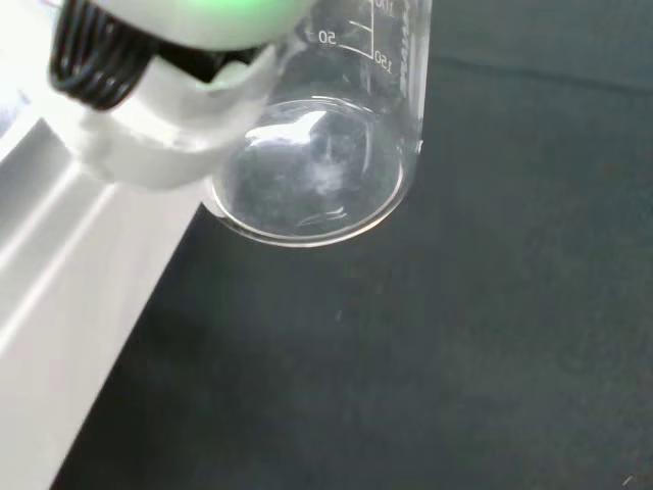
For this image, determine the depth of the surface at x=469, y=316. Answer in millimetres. roughly 213 millimetres
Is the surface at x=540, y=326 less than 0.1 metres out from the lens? nope
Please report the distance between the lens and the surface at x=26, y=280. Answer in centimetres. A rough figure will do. roughly 13 centimetres
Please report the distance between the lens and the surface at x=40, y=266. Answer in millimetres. roughly 130 millimetres
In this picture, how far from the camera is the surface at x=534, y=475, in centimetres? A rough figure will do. roughly 17 centimetres
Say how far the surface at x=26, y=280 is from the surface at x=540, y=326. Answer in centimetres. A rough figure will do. roughly 16 centimetres
